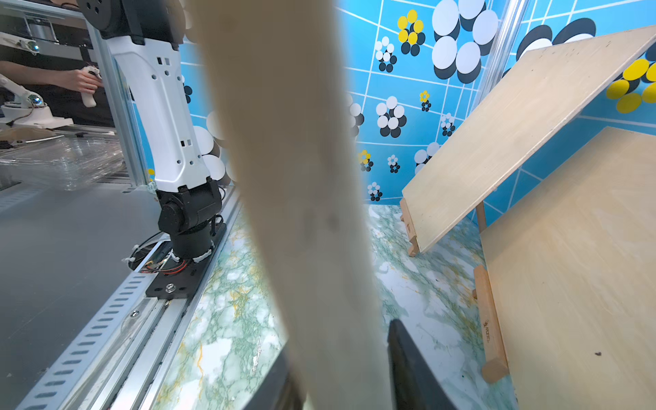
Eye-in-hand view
What's the straight-line gap from fingertip to the board @ (568,248)?
[A] 19.3 cm
[B] 9.3 cm
[C] 40.2 cm
=> [C] 40.2 cm
